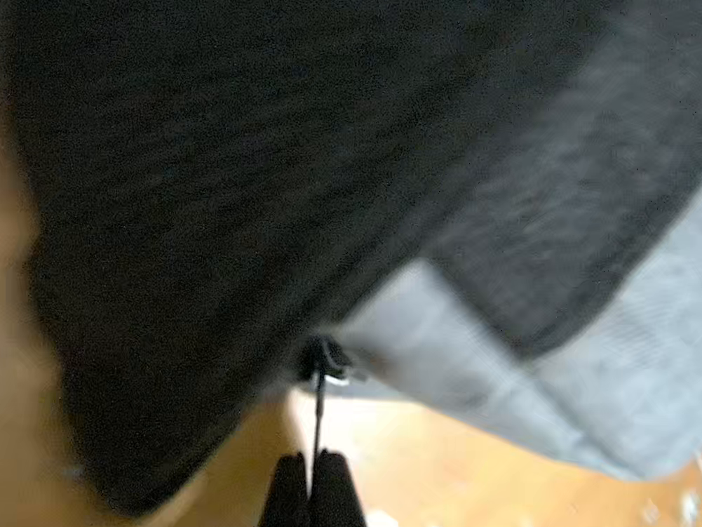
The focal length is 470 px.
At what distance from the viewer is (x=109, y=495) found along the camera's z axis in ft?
0.283

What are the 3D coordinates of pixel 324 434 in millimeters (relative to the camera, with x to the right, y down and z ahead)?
(-7, 34, 108)

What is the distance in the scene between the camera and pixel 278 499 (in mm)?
83

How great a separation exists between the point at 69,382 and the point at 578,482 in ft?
0.454

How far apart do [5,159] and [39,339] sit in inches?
1.17

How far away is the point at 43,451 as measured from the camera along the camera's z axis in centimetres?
8.0

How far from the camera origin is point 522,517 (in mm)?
141

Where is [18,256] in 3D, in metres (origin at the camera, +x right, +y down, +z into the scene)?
(-0.057, -0.001, 0.075)

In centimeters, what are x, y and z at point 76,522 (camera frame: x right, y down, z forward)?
(-5.0, 4.3, 8.4)

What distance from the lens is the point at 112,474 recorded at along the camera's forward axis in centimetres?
8.6

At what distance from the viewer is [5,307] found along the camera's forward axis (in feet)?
0.246

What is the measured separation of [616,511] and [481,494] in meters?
0.055

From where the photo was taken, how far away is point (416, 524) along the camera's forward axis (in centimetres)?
12.3

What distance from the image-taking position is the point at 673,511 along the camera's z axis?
17.5 cm

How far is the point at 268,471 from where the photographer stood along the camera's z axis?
4.02 inches
